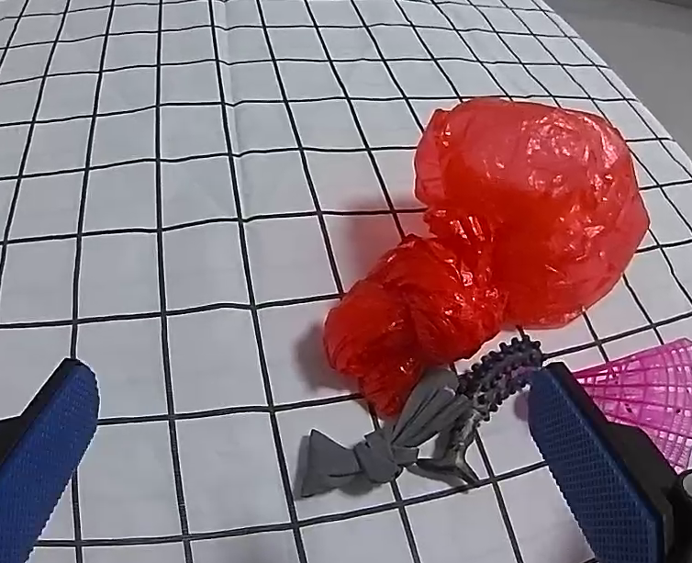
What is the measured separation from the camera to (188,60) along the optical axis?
1.098 ft

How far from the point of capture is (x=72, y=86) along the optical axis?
12.05 inches

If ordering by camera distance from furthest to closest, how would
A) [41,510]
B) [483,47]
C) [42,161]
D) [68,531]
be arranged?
1. [483,47]
2. [42,161]
3. [68,531]
4. [41,510]

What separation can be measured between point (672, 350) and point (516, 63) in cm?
27.5

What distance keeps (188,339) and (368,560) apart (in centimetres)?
11.1

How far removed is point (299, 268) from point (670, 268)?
0.693 ft

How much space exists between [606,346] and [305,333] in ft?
0.47

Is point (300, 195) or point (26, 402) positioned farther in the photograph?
point (300, 195)

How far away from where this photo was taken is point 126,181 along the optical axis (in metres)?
0.27

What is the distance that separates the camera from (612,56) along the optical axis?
4.547 feet

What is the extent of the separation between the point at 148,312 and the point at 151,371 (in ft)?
0.09

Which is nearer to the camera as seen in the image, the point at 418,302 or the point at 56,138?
the point at 418,302

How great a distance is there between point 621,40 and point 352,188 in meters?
1.61

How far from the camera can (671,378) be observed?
0.20 metres

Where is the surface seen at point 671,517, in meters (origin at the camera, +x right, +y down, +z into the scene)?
(0.048, 0.036, 0.068)

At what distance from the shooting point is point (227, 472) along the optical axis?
19.3 centimetres

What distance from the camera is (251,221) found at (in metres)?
0.26

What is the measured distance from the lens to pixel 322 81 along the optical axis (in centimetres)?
34.2

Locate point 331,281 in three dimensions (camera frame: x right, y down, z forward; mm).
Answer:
(-6, 0, 250)

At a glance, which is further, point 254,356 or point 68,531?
point 254,356

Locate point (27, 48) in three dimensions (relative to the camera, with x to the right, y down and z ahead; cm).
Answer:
(-22.4, -15.9, 32.6)

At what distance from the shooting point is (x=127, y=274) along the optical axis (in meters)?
0.23

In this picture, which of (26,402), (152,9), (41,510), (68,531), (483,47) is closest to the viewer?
(41,510)
